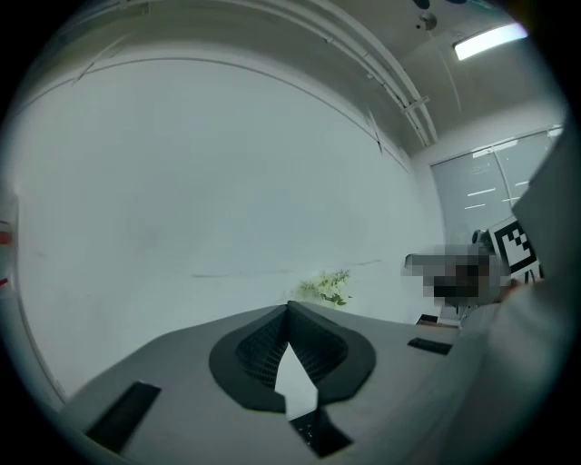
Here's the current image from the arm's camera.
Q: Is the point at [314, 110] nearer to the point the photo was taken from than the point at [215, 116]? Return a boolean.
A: False
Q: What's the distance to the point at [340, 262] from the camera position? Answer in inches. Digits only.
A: 24.4
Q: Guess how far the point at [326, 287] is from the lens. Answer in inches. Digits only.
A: 17.7
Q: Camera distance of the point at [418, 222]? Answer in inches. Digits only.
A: 54.3
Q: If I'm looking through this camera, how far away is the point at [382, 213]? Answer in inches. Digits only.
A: 34.5
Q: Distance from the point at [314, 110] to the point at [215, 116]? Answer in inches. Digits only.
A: 24.1
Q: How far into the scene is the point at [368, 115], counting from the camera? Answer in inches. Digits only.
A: 45.2
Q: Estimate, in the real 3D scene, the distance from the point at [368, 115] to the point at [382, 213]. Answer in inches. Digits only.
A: 48.7
